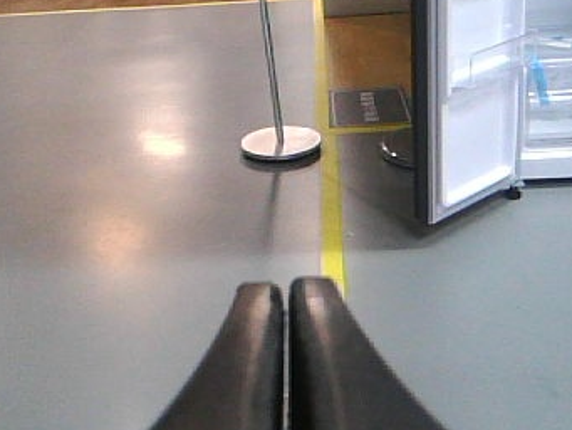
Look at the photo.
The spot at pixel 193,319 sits 182 centimetres from the camera.
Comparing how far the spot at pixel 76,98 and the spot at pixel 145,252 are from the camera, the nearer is the spot at pixel 145,252.
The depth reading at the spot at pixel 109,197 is 244 centimetres.
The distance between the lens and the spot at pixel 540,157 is 219 centimetres.
